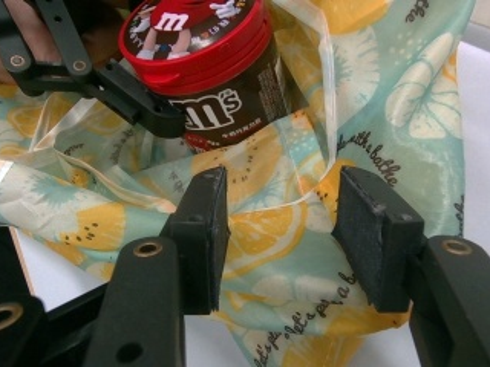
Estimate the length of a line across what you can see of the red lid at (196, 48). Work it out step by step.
Physical size ≈ 6.0 cm
Endpoints: (120, 48), (264, 48)
Size in pixels = 264 - 120 = 144 px
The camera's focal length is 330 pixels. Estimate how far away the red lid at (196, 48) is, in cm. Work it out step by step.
Depth = focal length * physical size / size in pixels = 330 * 6.0 / 144 = 13.8 cm
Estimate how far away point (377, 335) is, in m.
0.132
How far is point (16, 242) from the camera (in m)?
0.218
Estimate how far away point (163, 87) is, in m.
0.136
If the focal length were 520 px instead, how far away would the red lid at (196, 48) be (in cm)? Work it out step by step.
Depth = focal length * physical size / size in pixels = 520 * 6.0 / 144 = 21.7 cm
